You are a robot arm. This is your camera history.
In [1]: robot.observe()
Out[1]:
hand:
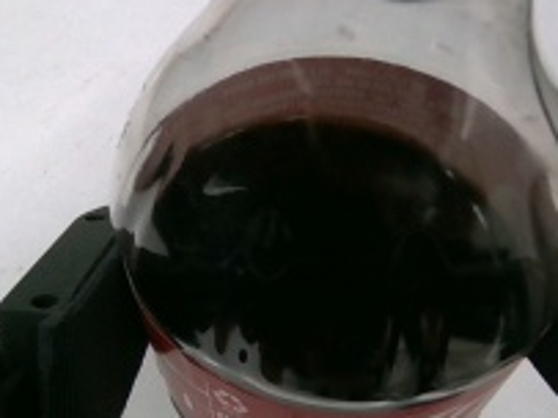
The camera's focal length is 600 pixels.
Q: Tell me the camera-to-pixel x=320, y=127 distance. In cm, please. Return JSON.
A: {"answer_cm": 6.6}
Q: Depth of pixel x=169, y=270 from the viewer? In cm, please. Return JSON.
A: {"answer_cm": 7.5}
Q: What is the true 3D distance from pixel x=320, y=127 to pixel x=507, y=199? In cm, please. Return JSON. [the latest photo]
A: {"answer_cm": 2.3}
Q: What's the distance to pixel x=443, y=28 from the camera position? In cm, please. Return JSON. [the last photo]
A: {"answer_cm": 6.1}
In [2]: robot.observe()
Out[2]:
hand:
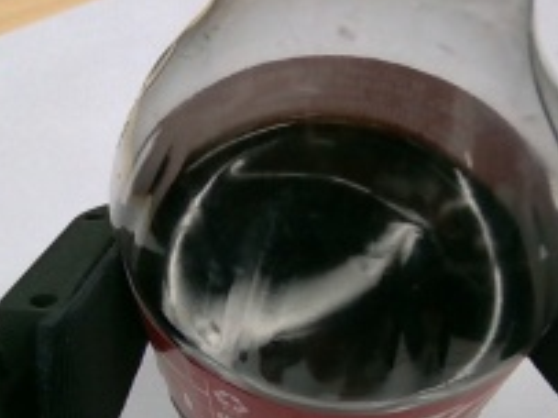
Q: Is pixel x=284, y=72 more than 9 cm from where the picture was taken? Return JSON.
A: {"answer": false}
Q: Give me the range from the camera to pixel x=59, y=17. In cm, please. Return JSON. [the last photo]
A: {"answer_cm": 29.0}
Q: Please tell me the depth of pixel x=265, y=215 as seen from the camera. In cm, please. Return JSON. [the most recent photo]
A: {"answer_cm": 7.1}
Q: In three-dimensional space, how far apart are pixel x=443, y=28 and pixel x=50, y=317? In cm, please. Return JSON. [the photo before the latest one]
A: {"answer_cm": 5.6}
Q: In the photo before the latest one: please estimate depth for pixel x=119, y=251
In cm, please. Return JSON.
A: {"answer_cm": 8.9}
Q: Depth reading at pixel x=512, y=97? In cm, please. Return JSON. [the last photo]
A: {"answer_cm": 6.9}
